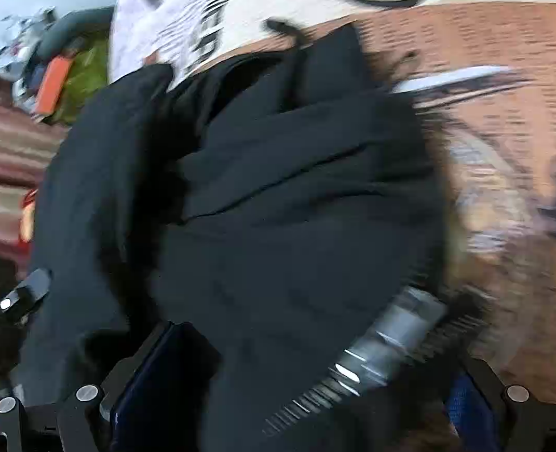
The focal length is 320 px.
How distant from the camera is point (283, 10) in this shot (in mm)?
163

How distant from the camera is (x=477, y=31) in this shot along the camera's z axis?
0.355ft

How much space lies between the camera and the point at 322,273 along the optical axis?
0.370ft

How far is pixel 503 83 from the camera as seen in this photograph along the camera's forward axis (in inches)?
3.97

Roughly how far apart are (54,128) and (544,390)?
2001 mm

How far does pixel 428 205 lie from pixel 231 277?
82 mm

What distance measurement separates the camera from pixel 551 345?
2.98 inches

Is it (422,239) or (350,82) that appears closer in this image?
(422,239)

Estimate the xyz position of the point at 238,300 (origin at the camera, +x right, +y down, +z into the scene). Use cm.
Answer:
(-1.6, 2.9, 12.2)

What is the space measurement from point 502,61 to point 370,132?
0.074 m

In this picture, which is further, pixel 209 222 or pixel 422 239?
pixel 209 222

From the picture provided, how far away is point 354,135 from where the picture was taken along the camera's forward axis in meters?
0.116

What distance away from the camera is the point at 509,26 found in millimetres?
99

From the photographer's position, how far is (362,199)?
0.115m

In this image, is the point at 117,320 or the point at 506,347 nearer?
the point at 506,347

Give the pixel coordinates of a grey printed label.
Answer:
(392,334)

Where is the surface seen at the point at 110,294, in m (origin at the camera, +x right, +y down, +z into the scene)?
(-0.074, 0.029, 0.126)

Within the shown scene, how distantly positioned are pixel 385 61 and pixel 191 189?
0.112m
